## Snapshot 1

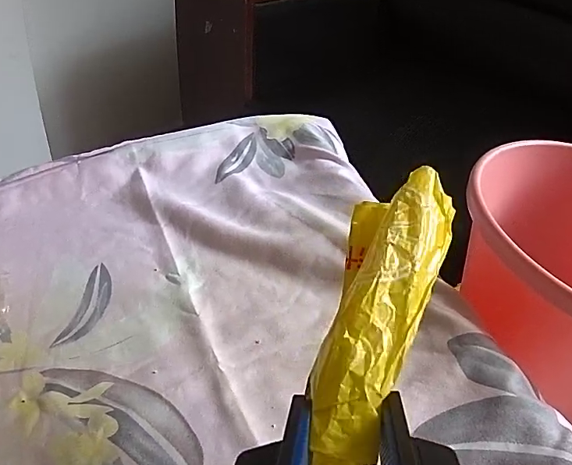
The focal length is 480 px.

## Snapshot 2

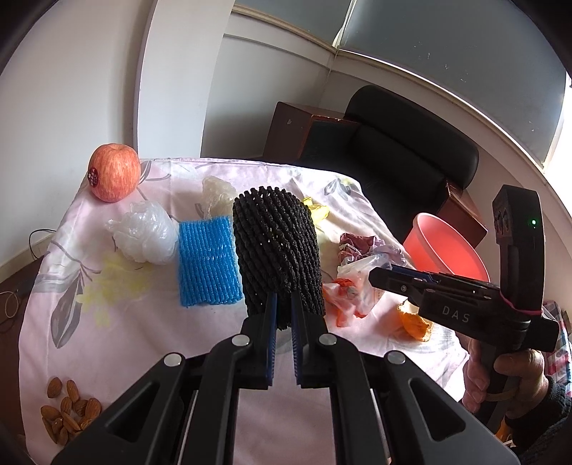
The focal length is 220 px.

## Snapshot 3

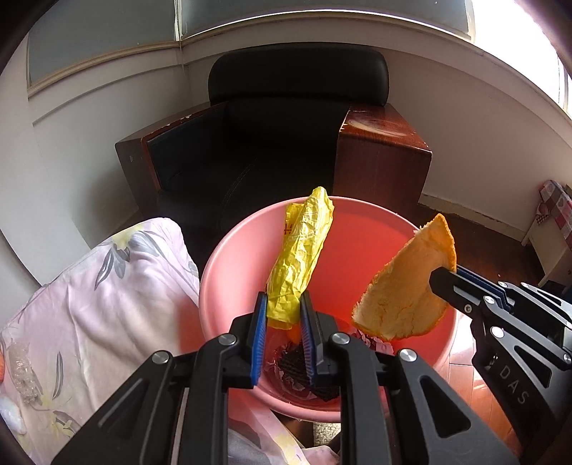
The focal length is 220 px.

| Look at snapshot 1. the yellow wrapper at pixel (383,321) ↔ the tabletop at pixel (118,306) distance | 18.6 cm |
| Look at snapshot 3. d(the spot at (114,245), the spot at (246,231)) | 19.7 cm |
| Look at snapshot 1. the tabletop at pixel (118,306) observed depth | 26.1 cm |
